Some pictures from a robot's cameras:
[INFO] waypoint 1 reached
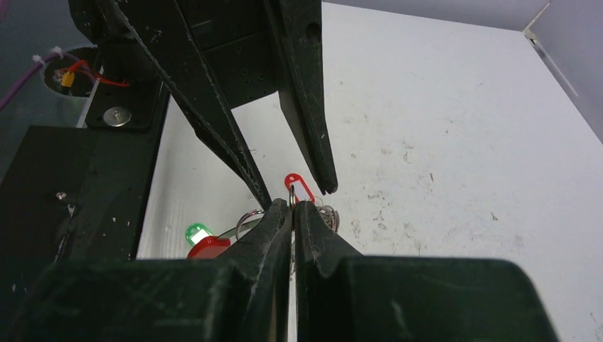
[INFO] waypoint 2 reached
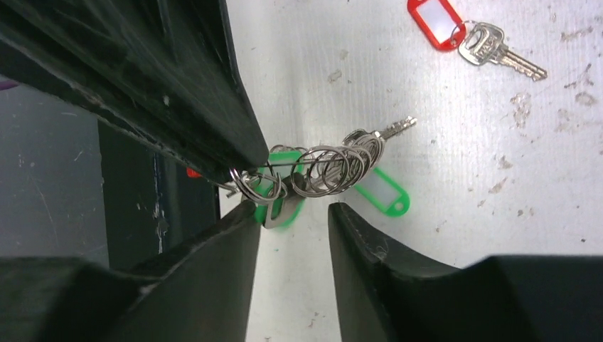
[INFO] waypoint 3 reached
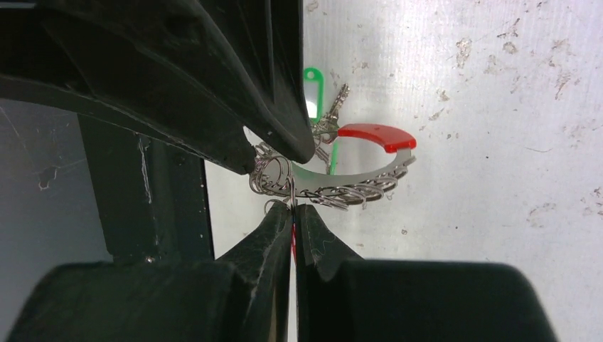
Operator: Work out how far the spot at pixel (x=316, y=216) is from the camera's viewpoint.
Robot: Looking through the camera, the spot at pixel (x=316, y=216) is about 5 in away.
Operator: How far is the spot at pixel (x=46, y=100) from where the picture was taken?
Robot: Along the camera's viewing axis, the spot at pixel (x=46, y=100) is 4 in out.
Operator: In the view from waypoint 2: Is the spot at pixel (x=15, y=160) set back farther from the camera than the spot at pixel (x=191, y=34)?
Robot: yes
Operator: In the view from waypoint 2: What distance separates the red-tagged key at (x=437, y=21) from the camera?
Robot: The depth of the red-tagged key at (x=437, y=21) is 8 in.
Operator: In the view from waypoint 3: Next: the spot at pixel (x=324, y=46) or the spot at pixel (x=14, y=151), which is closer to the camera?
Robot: Comparing how far the spot at pixel (x=324, y=46) and the spot at pixel (x=14, y=151) are from the camera, the nearer is the spot at pixel (x=324, y=46).
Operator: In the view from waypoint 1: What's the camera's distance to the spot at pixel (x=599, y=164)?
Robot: Seen from the camera, the spot at pixel (x=599, y=164) lies at a depth of 19 in.
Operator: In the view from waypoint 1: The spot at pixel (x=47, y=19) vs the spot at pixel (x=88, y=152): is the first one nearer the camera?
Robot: no
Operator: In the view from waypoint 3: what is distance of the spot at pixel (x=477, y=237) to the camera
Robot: Relative to the camera, the spot at pixel (x=477, y=237) sits at a depth of 11 in.
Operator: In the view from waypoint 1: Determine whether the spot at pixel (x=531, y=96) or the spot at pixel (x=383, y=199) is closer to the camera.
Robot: Comparing the spot at pixel (x=531, y=96) with the spot at pixel (x=383, y=199), the nearer to the camera is the spot at pixel (x=383, y=199).
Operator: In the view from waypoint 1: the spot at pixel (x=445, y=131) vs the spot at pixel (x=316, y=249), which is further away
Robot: From the camera's viewpoint, the farther of the spot at pixel (x=445, y=131) and the spot at pixel (x=316, y=249) is the spot at pixel (x=445, y=131).
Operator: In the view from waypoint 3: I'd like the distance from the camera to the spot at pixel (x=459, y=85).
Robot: The spot at pixel (x=459, y=85) lies at roughly 10 in from the camera.
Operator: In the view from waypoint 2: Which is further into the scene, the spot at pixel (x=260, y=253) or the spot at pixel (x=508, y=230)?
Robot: Comparing the spot at pixel (x=508, y=230) and the spot at pixel (x=260, y=253), the more distant object is the spot at pixel (x=260, y=253).
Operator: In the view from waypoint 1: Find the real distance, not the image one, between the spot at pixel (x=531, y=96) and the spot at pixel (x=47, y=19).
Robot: The estimated distance from the spot at pixel (x=47, y=19) to the spot at pixel (x=531, y=96) is 31 in.
